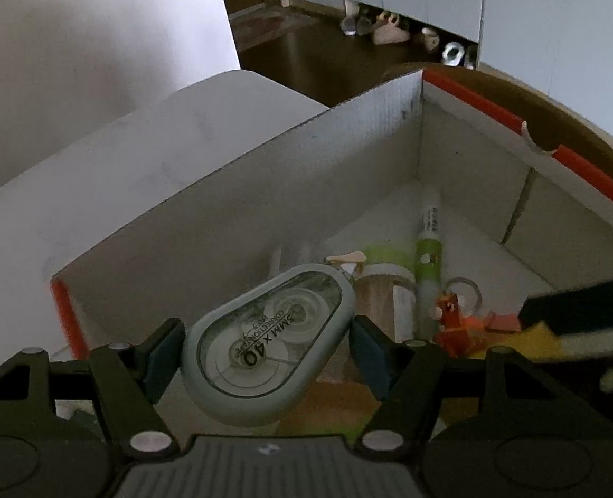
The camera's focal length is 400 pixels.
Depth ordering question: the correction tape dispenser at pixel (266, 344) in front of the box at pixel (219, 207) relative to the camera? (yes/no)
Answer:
yes
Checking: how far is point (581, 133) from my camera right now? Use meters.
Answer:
0.290 m
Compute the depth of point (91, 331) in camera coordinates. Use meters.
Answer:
0.177 m
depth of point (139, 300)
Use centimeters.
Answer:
21.0 cm
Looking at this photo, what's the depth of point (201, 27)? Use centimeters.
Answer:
100.7 cm
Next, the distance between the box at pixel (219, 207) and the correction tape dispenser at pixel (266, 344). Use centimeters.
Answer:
9.6 cm
